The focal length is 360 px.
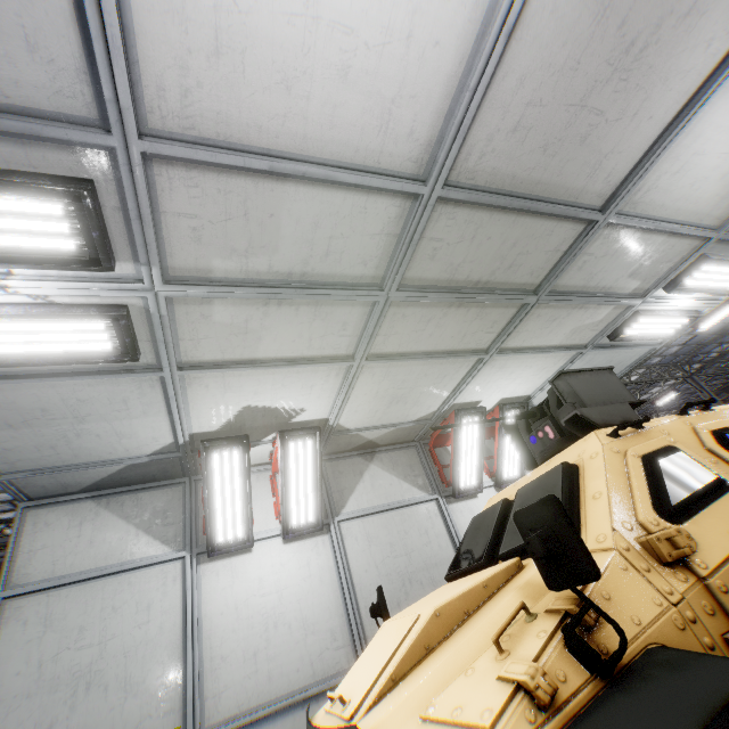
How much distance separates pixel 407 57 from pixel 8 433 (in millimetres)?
4854

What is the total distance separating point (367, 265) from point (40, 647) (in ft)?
17.9

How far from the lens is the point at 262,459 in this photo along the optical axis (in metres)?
5.88

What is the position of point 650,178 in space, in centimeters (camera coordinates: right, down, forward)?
(266, -173, 339)

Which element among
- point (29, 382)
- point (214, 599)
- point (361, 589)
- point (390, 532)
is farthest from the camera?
point (390, 532)

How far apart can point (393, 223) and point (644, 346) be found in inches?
233

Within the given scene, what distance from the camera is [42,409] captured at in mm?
3564

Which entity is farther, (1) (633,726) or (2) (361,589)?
(2) (361,589)

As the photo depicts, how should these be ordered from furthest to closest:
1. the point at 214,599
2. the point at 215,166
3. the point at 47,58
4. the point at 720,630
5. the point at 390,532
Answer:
the point at 390,532, the point at 214,599, the point at 215,166, the point at 47,58, the point at 720,630

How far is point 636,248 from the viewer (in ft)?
13.8

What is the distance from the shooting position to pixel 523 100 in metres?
2.49

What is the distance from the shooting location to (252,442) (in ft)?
17.4

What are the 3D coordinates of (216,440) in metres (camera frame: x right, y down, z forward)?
(-1.91, 0.98, 4.73)

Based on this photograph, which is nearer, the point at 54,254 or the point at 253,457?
the point at 54,254

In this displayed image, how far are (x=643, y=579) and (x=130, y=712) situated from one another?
17.2ft

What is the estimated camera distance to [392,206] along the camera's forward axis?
113 inches

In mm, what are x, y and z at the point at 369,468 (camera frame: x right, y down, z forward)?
(91, 1849, 6465)

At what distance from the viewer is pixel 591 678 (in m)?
1.12

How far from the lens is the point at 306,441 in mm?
5281

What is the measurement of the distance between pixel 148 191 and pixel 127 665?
503 cm

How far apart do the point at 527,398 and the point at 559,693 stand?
6.46m

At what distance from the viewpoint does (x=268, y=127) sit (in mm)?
2193

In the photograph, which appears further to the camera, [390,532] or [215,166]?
[390,532]
